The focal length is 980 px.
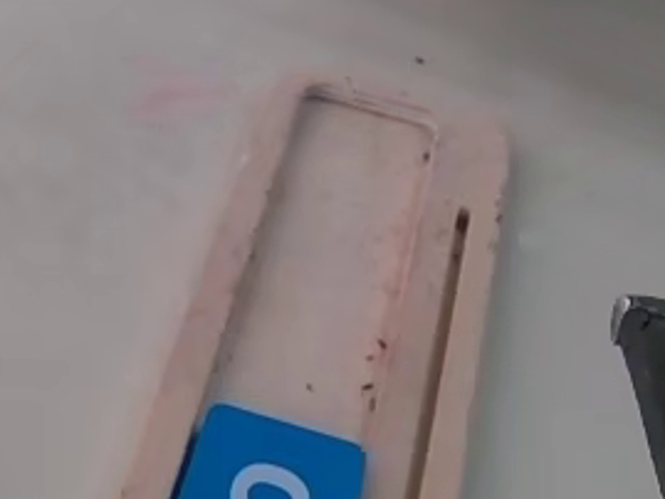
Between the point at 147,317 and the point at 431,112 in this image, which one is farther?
the point at 431,112

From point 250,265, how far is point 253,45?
70mm

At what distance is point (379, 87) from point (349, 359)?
76mm

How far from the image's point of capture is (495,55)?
266mm

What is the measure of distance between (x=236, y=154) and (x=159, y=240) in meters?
0.031

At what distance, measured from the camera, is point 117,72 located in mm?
238

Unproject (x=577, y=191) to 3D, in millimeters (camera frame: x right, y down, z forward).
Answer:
(57, -14, 243)

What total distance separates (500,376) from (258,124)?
0.080 meters

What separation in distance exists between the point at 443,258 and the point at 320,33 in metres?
0.077

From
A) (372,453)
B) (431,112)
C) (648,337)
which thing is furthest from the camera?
(431,112)

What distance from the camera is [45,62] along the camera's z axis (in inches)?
9.26

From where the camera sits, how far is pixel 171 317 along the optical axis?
0.200m

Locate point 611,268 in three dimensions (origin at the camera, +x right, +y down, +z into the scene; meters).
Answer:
(0.062, 0.004, 0.231)

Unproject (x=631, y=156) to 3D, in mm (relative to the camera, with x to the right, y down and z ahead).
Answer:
(73, -23, 253)

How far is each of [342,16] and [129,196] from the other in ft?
0.276

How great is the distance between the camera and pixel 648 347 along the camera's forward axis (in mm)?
101

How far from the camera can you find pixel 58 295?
19.9 centimetres

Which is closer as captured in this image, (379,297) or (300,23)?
(379,297)

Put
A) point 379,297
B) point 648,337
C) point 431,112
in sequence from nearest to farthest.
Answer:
point 648,337
point 379,297
point 431,112

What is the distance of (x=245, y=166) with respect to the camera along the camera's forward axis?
223 mm

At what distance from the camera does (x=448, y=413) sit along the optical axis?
195 millimetres

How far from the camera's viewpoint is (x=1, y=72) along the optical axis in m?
0.230

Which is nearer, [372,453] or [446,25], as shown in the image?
[372,453]
